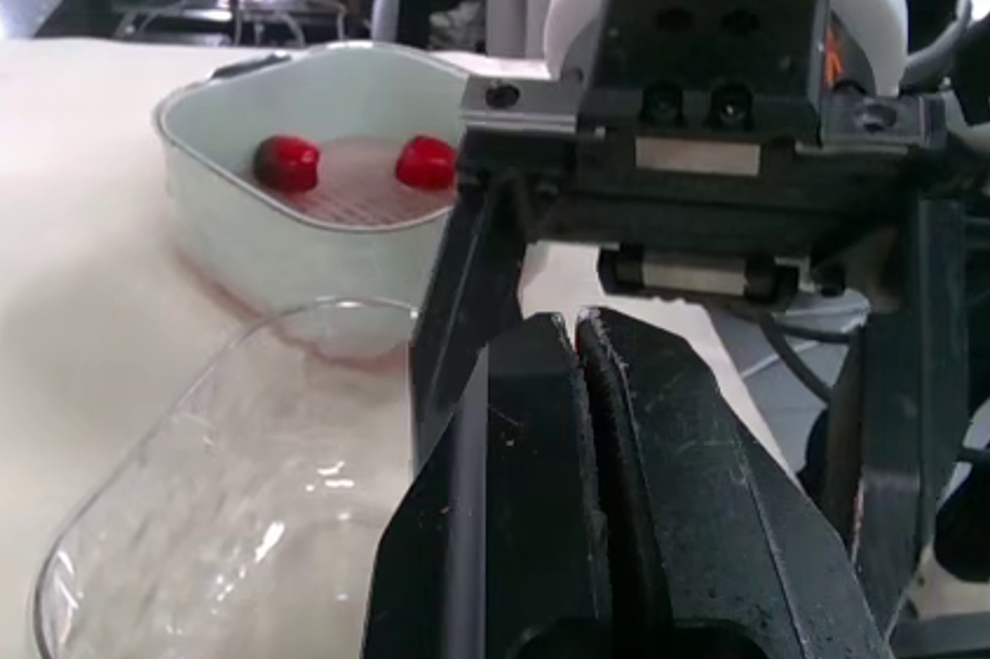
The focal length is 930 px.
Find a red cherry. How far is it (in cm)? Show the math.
Position in the image: (285, 165)
Opposite edges: (254, 165), (317, 165)
Span in the image = 317 - 254 = 63 px
True span ≈ 3.1 cm
Distance = focal length · true span / span in the image = 930 · 3.1 / 63 = 45.8 cm
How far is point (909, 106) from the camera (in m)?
0.13
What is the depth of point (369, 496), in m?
0.32
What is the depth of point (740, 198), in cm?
14.5
